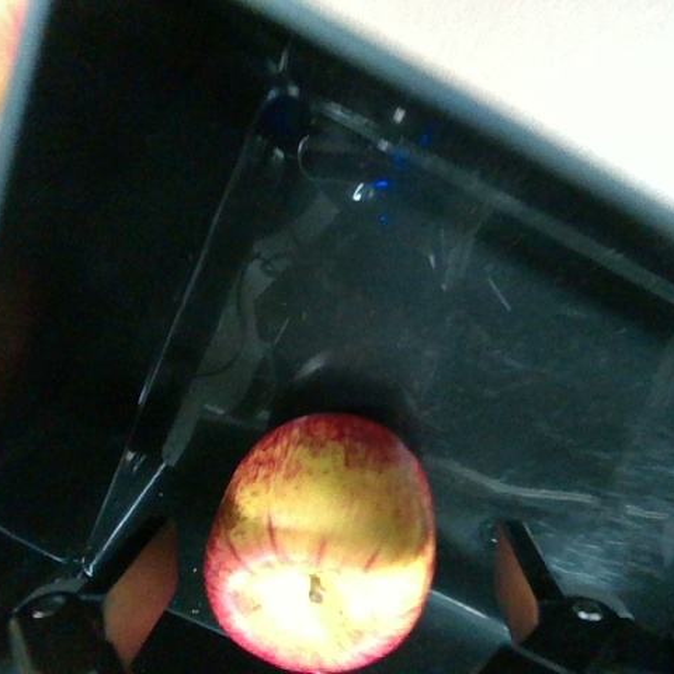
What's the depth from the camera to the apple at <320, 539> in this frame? Approximately 14 cm
